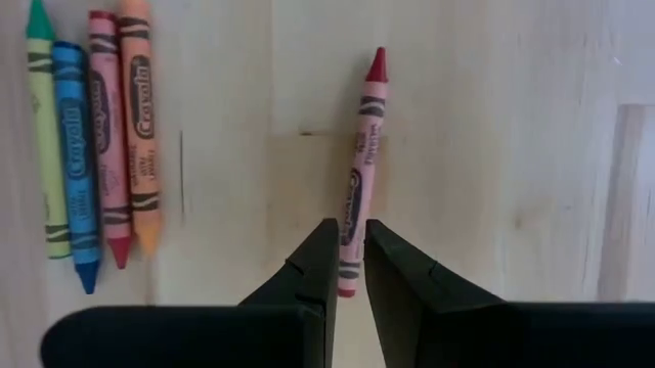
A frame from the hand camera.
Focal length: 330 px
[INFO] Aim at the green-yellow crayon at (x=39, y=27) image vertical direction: up
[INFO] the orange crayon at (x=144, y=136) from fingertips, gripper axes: 3.0 in left; 1.1 in up; 0.9 in forward
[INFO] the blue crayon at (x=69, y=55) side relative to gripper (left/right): left
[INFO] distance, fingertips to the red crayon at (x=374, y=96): 2.0 in
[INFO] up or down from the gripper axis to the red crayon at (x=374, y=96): up
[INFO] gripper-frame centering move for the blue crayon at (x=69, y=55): 3.9 in left; 2.2 in up
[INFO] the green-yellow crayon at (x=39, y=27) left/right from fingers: 4.3 in left
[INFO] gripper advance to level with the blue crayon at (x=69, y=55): 1.1 in
